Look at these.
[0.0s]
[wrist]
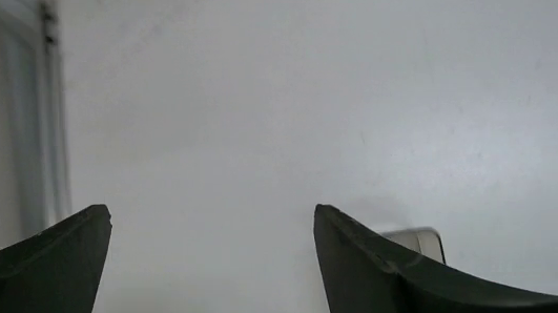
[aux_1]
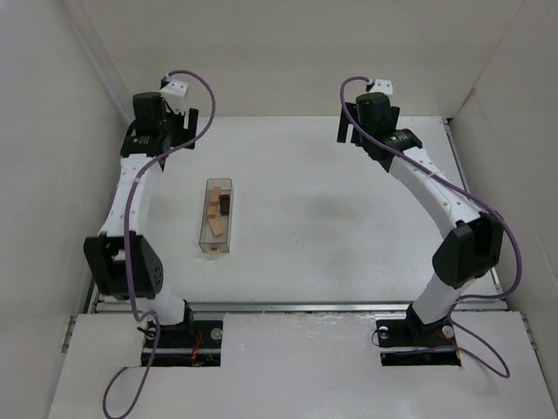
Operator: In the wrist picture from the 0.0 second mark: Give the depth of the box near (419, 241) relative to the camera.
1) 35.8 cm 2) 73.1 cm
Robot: 1
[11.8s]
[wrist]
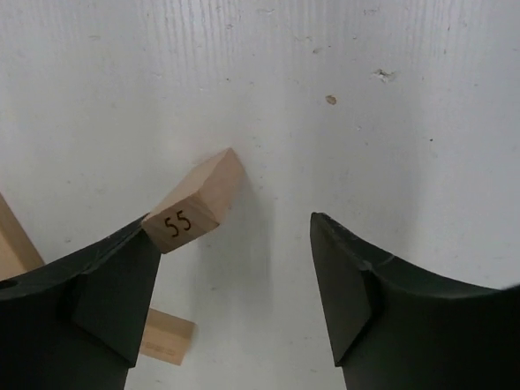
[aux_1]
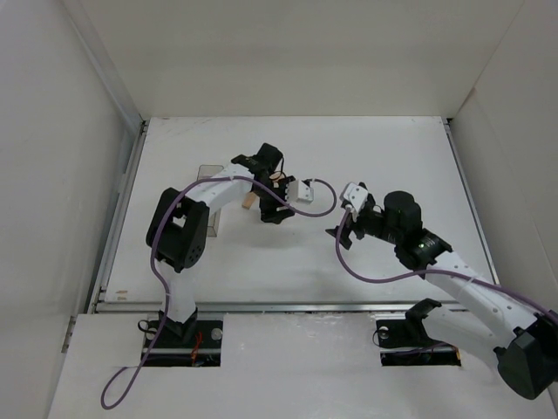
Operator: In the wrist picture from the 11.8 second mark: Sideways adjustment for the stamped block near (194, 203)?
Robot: Left: 1.2 cm.
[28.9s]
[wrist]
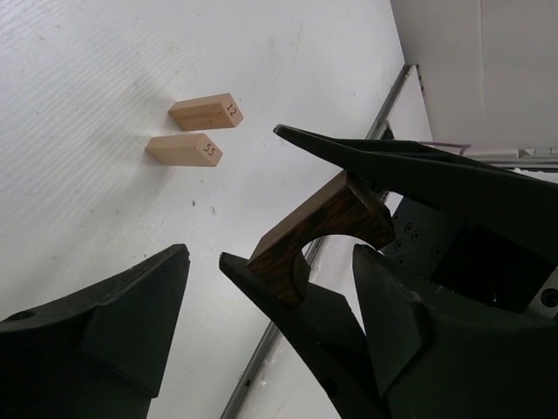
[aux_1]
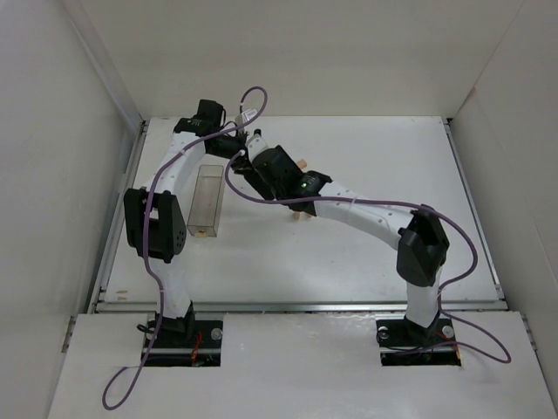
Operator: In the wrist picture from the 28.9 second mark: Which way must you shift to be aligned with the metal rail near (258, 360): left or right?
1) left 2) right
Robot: 1
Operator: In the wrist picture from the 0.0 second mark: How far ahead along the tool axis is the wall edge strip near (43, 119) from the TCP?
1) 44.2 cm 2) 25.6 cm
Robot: 2
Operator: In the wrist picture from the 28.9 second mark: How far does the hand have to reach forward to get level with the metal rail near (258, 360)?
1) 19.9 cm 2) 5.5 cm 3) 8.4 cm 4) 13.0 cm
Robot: 2
